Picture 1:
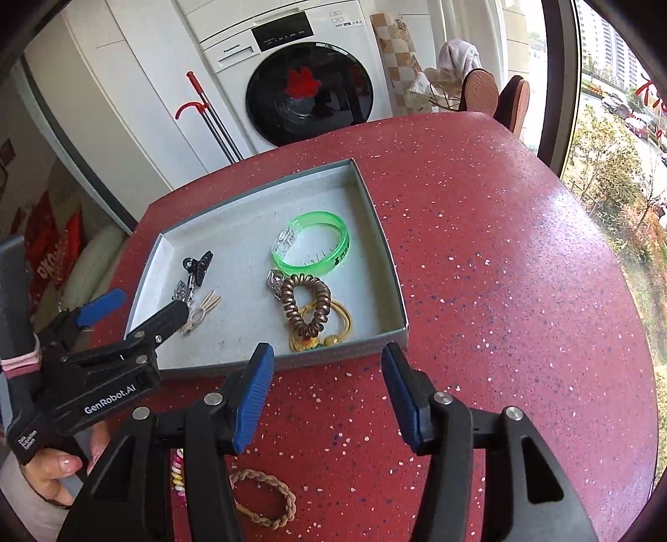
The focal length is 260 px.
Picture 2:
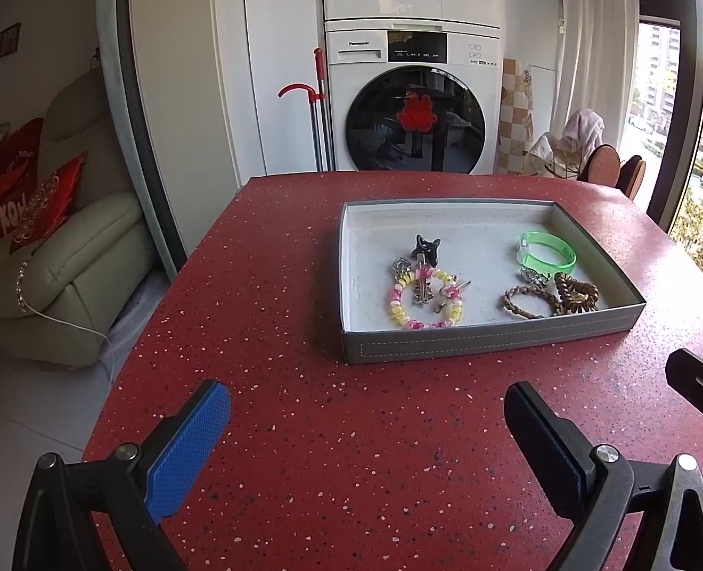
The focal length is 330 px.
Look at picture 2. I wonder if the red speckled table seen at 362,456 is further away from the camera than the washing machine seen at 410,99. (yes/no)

No

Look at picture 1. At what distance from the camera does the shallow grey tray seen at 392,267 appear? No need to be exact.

Depth: 7 inches.

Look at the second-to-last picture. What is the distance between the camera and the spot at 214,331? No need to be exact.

Around 9 inches.

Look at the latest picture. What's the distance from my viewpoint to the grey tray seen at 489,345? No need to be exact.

Maybe 9 inches.

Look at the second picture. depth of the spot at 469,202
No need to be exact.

Roughly 15 inches from the viewpoint.

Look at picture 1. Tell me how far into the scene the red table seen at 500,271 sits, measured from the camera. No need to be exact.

Roughly 7 inches from the viewpoint.

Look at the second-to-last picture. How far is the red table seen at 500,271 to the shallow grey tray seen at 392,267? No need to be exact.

Straight line: 4 inches.

